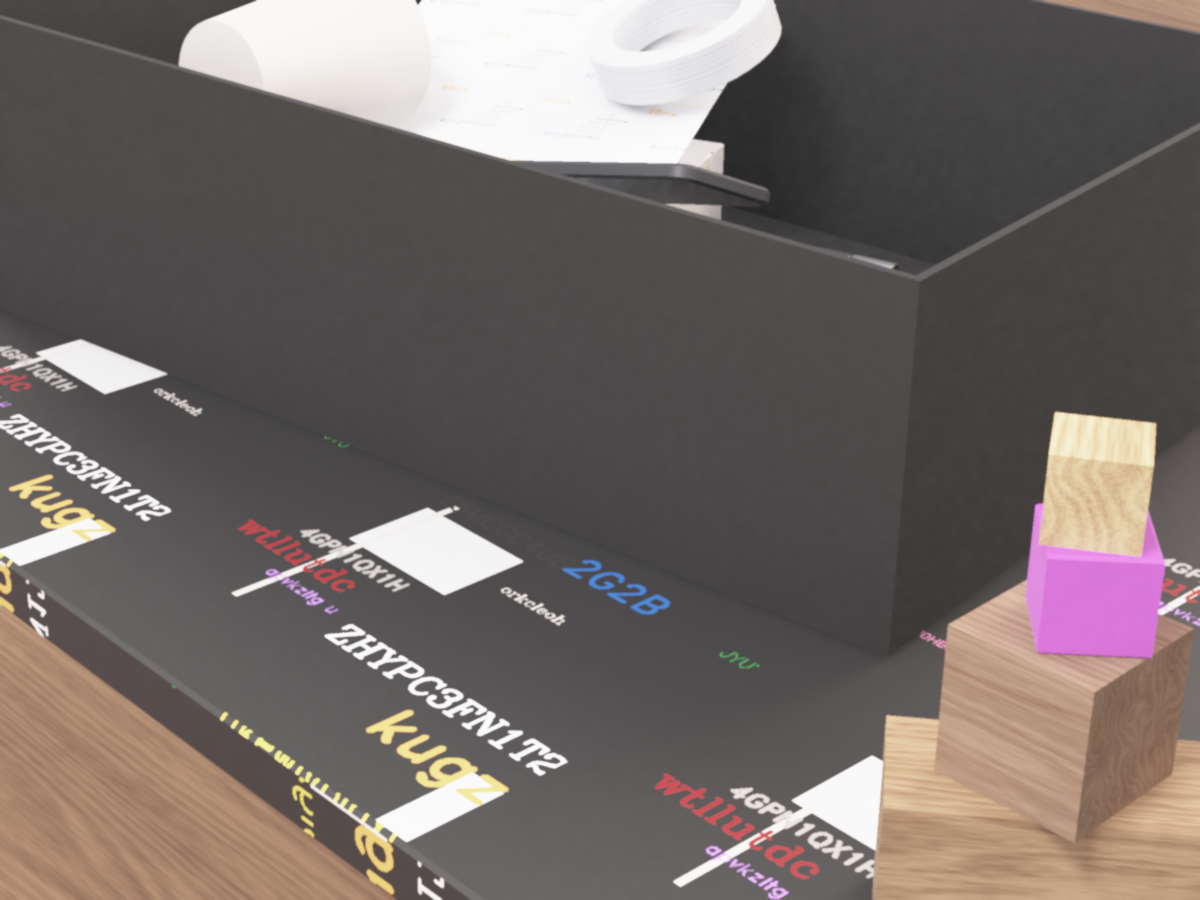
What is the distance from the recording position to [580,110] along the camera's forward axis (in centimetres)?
127.8

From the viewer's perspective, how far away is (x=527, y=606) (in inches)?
39.79

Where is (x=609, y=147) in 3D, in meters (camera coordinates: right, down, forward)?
(0.005, -0.162, 1.246)

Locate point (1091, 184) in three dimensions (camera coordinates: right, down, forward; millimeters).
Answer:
(213, -115, 1004)

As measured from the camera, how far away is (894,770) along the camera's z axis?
0.782 meters

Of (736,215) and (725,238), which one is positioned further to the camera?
(736,215)

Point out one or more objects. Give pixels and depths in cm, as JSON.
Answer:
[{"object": "cup", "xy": [322, 53], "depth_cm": 119.1}]

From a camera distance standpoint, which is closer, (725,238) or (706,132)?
(725,238)

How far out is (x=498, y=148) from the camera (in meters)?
1.255

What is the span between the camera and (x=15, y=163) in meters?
1.242

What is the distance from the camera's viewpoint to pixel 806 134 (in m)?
1.400

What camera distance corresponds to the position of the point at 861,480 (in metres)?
0.952

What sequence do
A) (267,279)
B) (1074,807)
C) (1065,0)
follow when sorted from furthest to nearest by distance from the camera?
1. (1065,0)
2. (267,279)
3. (1074,807)

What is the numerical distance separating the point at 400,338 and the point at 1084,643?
452 mm

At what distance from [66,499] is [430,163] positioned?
0.237 meters

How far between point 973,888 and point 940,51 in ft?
2.191

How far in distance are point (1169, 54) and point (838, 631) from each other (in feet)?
1.406

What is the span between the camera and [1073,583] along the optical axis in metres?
0.729
